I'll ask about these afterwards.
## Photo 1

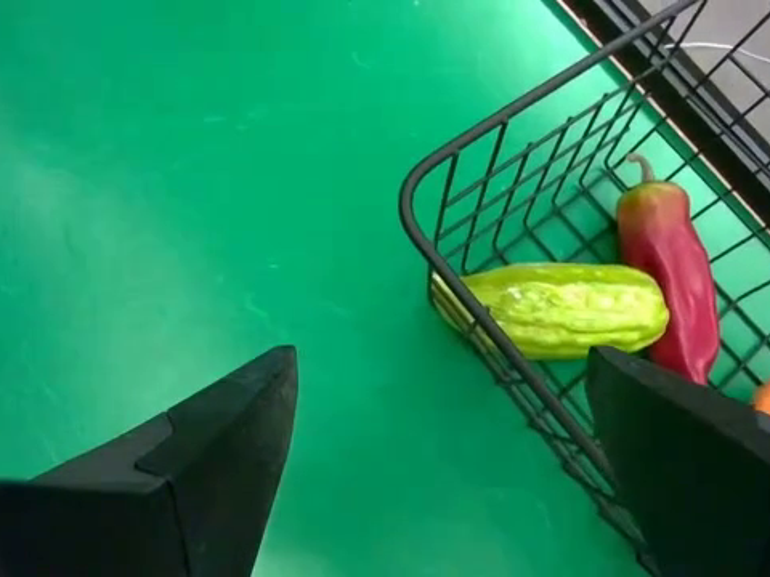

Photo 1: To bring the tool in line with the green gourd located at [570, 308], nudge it right.
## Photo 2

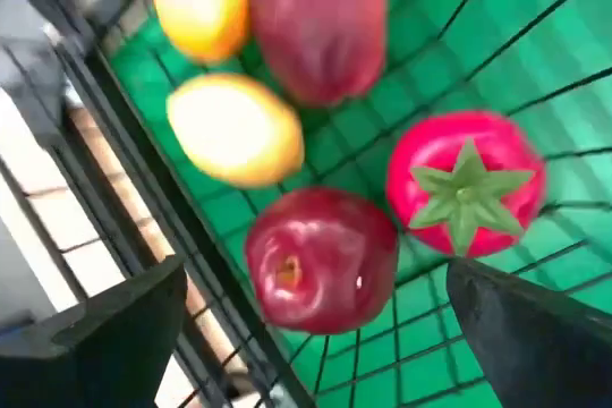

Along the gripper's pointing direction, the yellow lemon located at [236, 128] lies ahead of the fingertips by 9.1 centimetres.
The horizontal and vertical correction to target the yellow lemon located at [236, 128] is 3.6 centimetres left and 2.9 centimetres up.
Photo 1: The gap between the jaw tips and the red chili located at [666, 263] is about 22.2 centimetres.
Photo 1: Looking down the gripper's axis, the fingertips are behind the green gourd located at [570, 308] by 13.8 centimetres.
